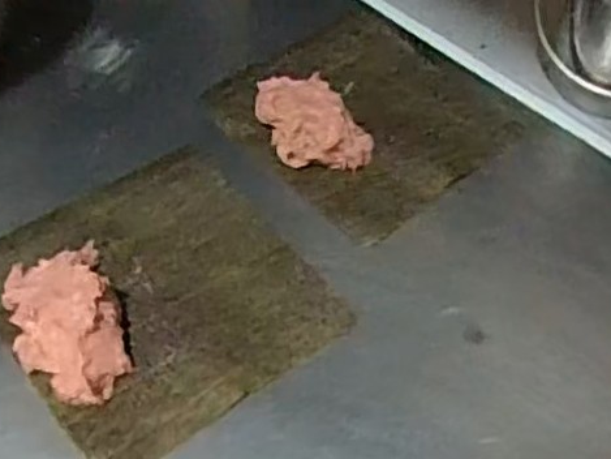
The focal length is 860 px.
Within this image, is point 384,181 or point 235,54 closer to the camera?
point 384,181

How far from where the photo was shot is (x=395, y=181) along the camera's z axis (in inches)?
25.57

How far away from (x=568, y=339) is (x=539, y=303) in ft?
0.105

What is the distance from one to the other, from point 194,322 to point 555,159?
31.2 centimetres

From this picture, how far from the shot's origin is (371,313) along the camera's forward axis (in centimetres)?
56.9

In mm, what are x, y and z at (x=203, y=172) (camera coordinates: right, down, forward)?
(-75, -42, 636)

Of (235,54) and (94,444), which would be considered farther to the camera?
(235,54)

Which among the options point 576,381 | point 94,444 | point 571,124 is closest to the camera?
point 94,444

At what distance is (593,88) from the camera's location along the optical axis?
71.0 centimetres

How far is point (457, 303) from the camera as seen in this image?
580 millimetres

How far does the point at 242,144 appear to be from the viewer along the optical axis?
0.661m

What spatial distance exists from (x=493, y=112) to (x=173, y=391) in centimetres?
35.4

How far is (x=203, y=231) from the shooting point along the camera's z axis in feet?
1.964

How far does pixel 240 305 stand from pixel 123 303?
0.076 m

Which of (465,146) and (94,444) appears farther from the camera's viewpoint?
(465,146)

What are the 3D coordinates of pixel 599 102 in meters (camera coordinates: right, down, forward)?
(0.252, -0.109, 0.730)

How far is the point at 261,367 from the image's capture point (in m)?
0.536

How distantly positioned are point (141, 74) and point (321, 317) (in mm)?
267

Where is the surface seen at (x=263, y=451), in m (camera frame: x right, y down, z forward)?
(-0.024, 0.130, 0.501)

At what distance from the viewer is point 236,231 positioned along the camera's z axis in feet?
1.968

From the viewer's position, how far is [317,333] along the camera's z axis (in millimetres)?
556

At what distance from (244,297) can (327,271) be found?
0.061 m

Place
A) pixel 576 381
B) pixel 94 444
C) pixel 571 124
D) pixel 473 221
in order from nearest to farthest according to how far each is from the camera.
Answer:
pixel 94 444 < pixel 576 381 < pixel 473 221 < pixel 571 124
